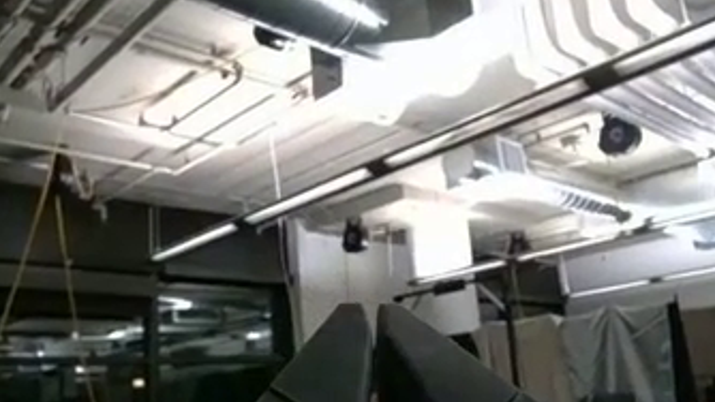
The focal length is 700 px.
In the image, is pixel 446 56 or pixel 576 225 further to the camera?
pixel 576 225

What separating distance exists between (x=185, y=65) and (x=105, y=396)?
7.526ft

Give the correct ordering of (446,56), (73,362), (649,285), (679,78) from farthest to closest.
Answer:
(649,285), (73,362), (679,78), (446,56)

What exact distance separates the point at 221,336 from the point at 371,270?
1.187 metres

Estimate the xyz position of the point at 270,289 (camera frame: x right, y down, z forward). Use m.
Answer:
(-0.659, 0.668, 5.197)

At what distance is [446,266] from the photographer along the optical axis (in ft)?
16.594

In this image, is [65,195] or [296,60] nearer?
[296,60]

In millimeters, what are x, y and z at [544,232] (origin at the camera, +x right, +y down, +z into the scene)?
(1376, 233, 5249)

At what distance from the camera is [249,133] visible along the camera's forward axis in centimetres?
398.7

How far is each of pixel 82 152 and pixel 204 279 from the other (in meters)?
1.390

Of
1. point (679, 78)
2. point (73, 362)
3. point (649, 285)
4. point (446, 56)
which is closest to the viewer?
point (446, 56)

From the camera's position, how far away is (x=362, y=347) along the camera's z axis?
0.087 meters

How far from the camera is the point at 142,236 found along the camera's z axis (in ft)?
15.925

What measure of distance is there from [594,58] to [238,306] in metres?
3.130

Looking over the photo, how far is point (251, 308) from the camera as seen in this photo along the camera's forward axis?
5101mm

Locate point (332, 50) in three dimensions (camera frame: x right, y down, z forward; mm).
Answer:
(-98, -565, 2636)

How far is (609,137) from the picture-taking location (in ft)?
13.936

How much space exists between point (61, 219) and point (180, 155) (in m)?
1.104

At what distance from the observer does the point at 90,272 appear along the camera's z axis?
455.1cm

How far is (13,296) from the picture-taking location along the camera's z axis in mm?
4230

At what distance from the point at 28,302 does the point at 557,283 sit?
143.82 inches

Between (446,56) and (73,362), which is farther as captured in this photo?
(73,362)

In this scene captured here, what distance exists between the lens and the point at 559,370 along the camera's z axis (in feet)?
15.095
